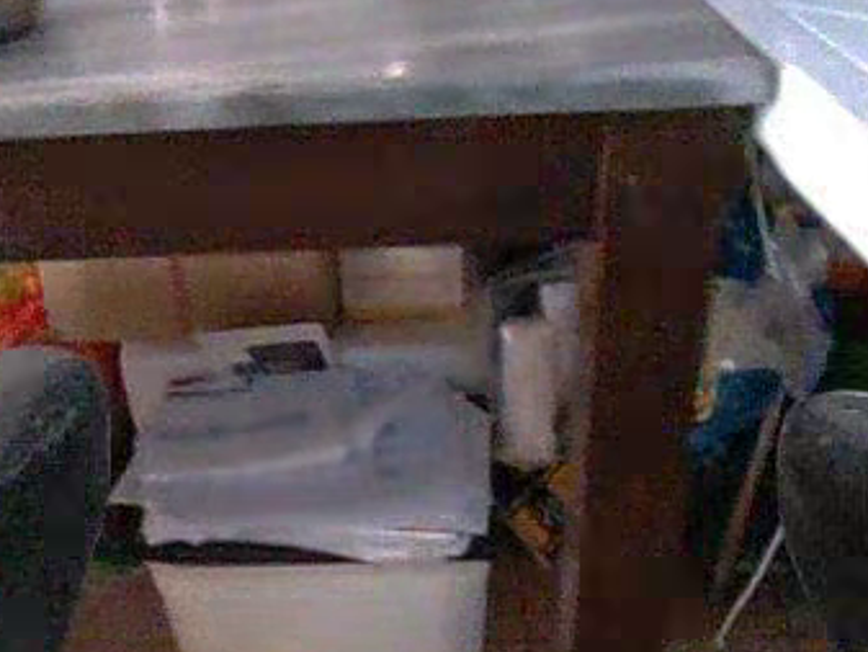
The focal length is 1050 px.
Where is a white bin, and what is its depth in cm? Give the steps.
Pixel: (320, 624)
Endpoints: (174, 634), (486, 632)
Span in pixels = sqrt((486 - 174)**2 + (634 - 632)**2) = 312 px
Real span ~ 28.9 cm
Depth = focal length * real span / span in pixels = 1050 * 28.9 / 312 = 97.3 cm
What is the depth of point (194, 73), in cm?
46.4
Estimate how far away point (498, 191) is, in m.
0.47
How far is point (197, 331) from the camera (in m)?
1.01
